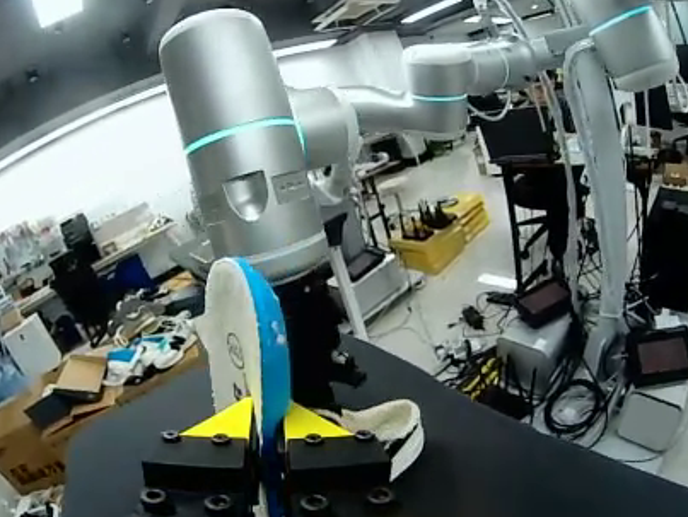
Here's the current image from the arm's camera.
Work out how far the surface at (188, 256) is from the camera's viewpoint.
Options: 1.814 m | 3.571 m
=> 1.814 m
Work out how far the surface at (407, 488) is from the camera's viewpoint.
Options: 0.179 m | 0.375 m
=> 0.375 m
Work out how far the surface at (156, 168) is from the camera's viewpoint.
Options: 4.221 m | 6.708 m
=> 4.221 m
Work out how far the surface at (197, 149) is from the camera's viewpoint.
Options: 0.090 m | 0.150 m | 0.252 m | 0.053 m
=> 0.252 m
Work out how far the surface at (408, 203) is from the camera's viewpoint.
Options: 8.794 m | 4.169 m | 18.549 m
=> 4.169 m
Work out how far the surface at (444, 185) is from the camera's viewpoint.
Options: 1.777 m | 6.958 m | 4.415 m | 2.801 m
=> 4.415 m
